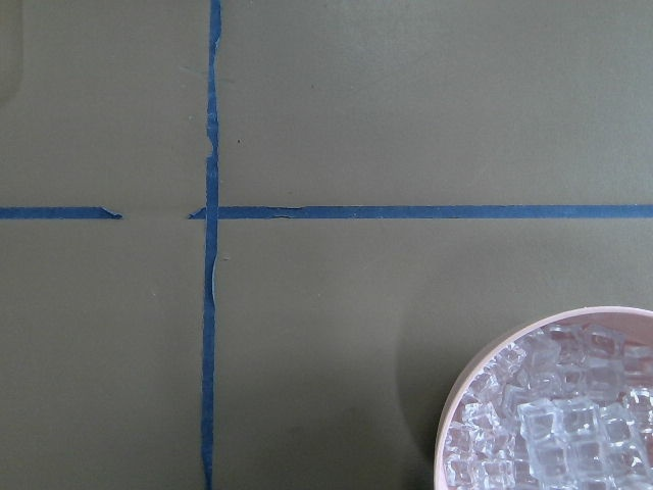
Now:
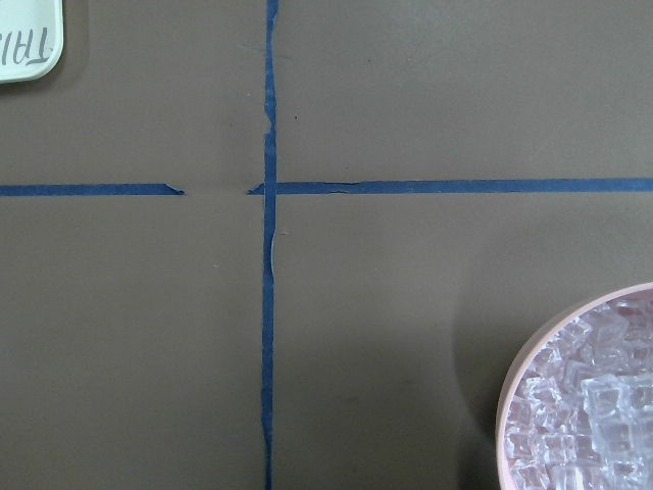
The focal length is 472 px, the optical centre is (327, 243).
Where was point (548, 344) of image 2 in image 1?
[485, 369]
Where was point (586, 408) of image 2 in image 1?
[522, 433]
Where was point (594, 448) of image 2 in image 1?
[531, 473]
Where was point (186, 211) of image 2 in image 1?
[123, 236]
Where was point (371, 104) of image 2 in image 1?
[314, 130]
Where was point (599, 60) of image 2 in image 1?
[532, 92]
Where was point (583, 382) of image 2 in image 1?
[519, 407]
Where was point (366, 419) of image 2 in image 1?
[310, 448]
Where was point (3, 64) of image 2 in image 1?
out of view
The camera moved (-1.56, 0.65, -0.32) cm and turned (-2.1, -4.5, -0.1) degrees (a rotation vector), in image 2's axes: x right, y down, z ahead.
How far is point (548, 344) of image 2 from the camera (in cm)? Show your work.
In image 1: (485, 369)
Lens distortion: small
Corrected for the turn = (485, 369) rotated by (2.1, 4.5, 0.1) degrees = (526, 354)
Disparity in x = 526 - 548 = -22 px
Pixels from centre = 526 - 327 = 199 px
Depth = (focal length · move right - pixels from centre · move ahead) / disparity = (472 · (-1.56) - 199 · (-0.32)) / (-22) = (-736.32 - (-63.68)) / (-22) = -672.64 / (-22) = 30.6 cm
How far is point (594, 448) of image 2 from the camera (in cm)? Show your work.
In image 1: (531, 473)
Lens distortion: small
Corrected for the turn = (531, 473) rotated by (2.1, 4.5, 0.1) degrees = (572, 461)
Disparity in x = 572 - 594 = -22 px
Pixels from centre = 572 - 327 = 245 px
Depth = (focal length · move right - pixels from centre · move ahead) / disparity = (472 · (-1.56) - 245 · (-0.32)) / (-22) = (-736.32 - (-78.4)) / (-22) = -657.92 / (-22) = 29.9 cm
